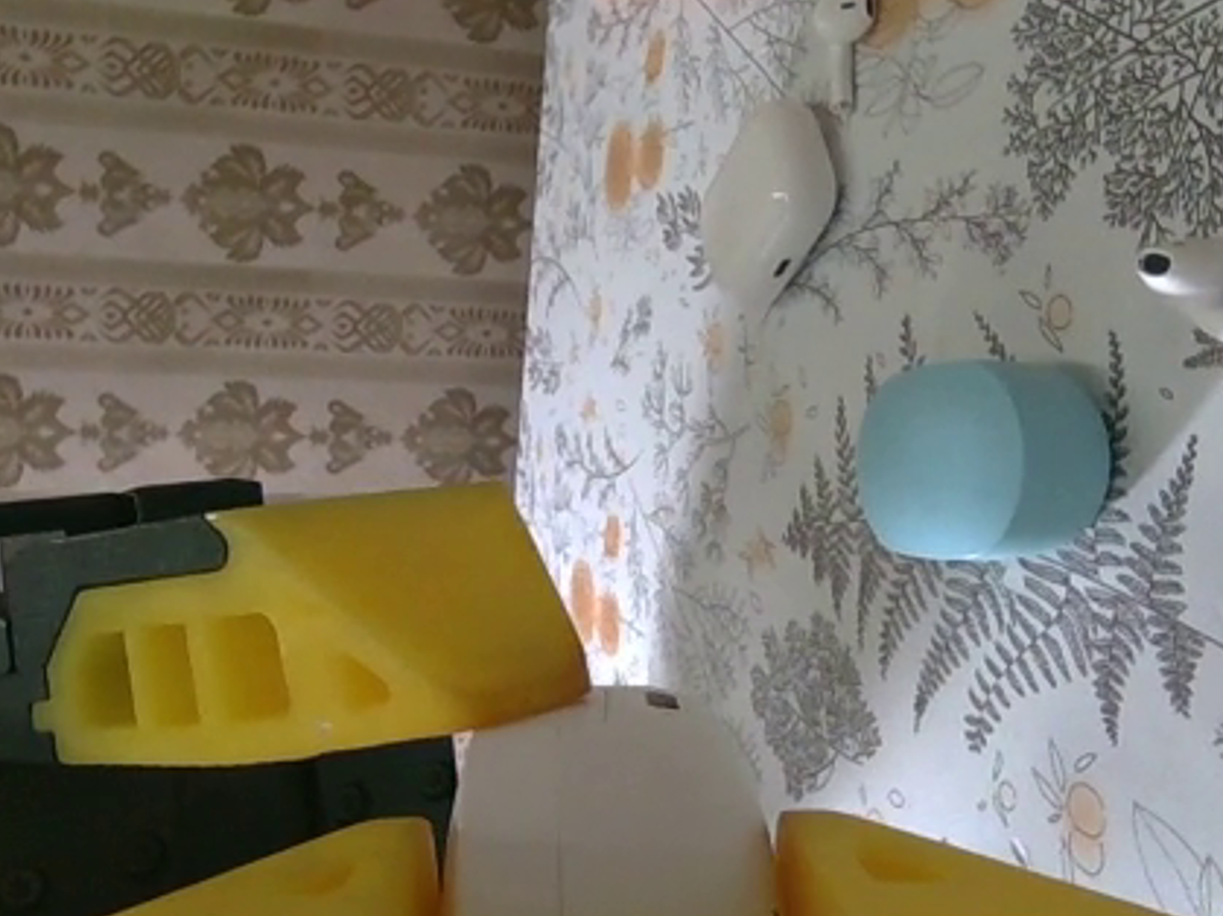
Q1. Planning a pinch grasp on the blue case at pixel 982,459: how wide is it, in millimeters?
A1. roughly 39mm

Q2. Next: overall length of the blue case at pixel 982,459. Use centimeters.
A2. roughly 5.5cm

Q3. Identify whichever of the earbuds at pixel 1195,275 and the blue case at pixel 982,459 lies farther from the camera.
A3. the blue case

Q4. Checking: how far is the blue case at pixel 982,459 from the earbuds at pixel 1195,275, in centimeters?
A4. roughly 5.0cm

